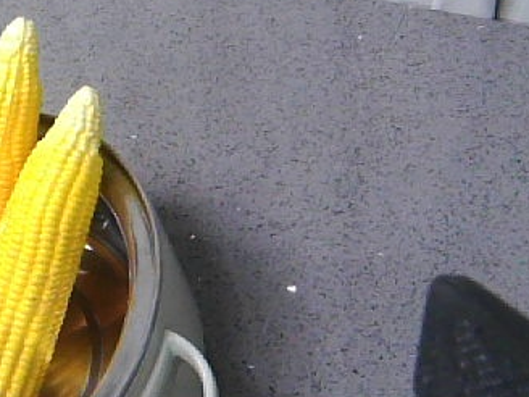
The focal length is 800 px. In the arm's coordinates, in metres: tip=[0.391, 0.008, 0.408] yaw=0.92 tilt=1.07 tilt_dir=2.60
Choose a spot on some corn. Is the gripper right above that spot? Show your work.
Corn: at (4, 349)
Going straight down, the gripper lands: below the image
Offset right in the image: about -0.133 m
Offset up in the image: about 0.121 m
Image right, in the arm's axes = (cos(yaw), sin(yaw)) = (cos(0.92), sin(0.92)) = (0.606, 0.796)
Image up, in the arm's axes = (-sin(yaw), cos(yaw)) = (-0.796, 0.606)
Move = offset right * image right + offset up * image up = -0.133 * (0.606, 0.796) + 0.121 * (-0.796, 0.606) = (-0.177, -0.033) m
New position = tip + move = (0.391, 0.008) + (-0.177, -0.033) = (0.214, -0.025) m
Length of the move = sqrt((-0.177)^2 + (-0.033)^2) = 0.180 m
Lined up (within 0.02 m)? 0.180 >= 0.02, so no
